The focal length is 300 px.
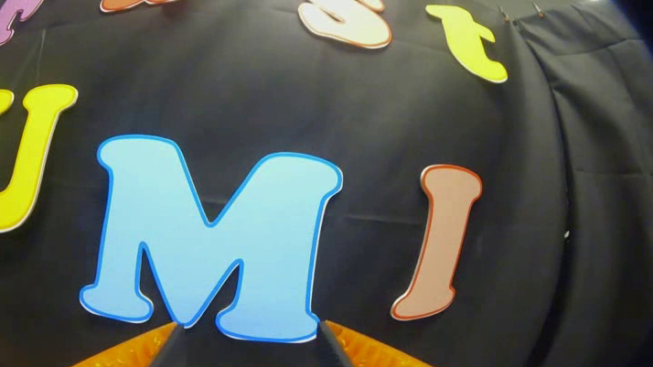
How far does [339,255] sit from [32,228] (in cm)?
47.1

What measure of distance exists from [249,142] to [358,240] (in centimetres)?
21.2

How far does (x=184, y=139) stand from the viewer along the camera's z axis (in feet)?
1.157

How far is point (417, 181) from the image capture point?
0.442 meters

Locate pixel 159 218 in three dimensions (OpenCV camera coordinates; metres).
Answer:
(-0.208, 0.049, 0.321)

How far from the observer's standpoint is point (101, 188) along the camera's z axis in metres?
0.310

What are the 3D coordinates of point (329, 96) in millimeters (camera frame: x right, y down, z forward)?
(10, -147, 424)

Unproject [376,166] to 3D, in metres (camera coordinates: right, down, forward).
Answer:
(0.074, -0.029, 0.423)

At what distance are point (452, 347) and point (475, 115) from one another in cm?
49.9

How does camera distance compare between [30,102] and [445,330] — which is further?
[445,330]

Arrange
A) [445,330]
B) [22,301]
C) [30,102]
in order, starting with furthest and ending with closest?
1. [445,330]
2. [30,102]
3. [22,301]

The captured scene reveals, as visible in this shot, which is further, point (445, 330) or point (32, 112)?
point (445, 330)

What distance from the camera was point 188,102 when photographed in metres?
0.365

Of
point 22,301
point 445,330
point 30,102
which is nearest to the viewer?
point 22,301

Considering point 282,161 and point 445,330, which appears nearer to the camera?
point 282,161

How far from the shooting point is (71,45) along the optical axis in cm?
32.0

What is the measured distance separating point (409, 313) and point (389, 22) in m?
0.606

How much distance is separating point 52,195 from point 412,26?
752 millimetres

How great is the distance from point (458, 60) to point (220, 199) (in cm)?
55.7

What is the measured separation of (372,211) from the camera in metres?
0.411

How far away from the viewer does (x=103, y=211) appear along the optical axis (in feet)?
1.004

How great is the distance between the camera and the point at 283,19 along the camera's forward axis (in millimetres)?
437

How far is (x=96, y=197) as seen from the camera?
0.306m
